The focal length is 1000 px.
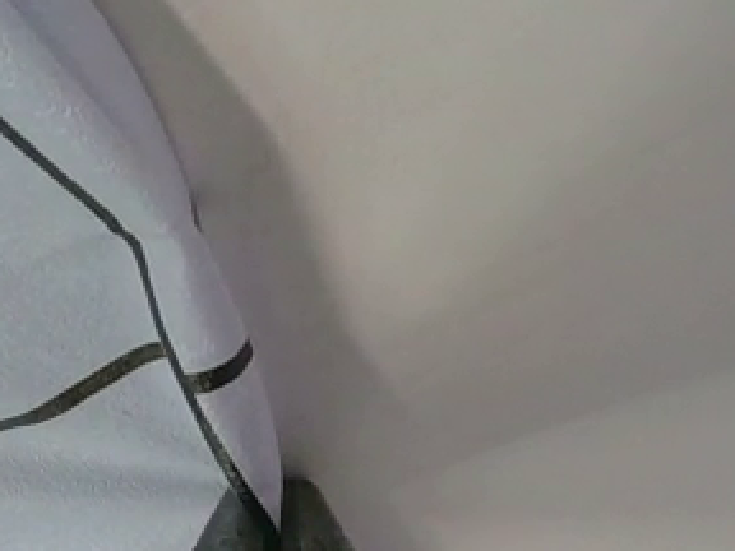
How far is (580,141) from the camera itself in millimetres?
103

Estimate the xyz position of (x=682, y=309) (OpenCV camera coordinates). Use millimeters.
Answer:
(36, 4, 119)

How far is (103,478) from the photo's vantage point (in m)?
0.136

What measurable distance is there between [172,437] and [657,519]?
0.239 ft

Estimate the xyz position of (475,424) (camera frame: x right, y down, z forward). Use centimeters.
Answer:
(1.4, 2.0, 13.3)

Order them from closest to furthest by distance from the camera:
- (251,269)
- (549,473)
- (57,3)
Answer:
1. (57,3)
2. (251,269)
3. (549,473)

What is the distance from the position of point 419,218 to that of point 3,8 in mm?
46

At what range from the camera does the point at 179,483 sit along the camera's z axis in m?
0.136

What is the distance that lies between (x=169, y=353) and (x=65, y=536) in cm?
4.6

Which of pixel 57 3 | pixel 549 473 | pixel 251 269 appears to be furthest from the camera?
pixel 549 473

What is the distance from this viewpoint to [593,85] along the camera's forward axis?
0.098 metres

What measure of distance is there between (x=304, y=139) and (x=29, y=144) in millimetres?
28

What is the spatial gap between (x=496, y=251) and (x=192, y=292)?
3.4 centimetres

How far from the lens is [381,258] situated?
113 millimetres

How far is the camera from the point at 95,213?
0.348 feet

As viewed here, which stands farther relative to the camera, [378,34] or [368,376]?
[368,376]

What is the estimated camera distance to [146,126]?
99 millimetres

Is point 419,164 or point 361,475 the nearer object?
point 419,164

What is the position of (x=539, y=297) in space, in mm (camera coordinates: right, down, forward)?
(20, 3, 117)

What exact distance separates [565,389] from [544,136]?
0.039 metres

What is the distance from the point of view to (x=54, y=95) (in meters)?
0.095

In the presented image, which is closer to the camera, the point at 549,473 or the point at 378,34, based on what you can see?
the point at 378,34

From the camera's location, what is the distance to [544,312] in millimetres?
119
